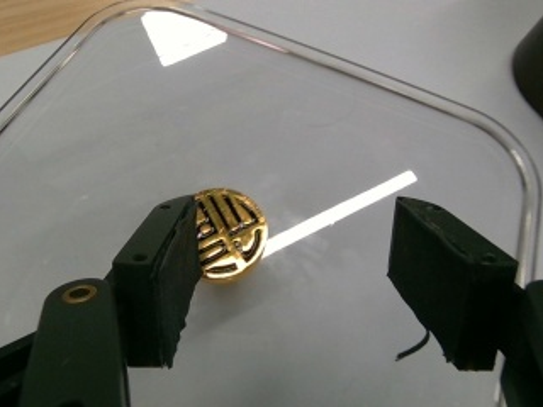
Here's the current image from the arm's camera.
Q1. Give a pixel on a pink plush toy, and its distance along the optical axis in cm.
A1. I can't see the pink plush toy here.

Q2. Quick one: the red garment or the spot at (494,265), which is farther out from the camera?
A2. I can't tell, because I don't see any red garment.

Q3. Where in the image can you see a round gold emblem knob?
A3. (231,234)

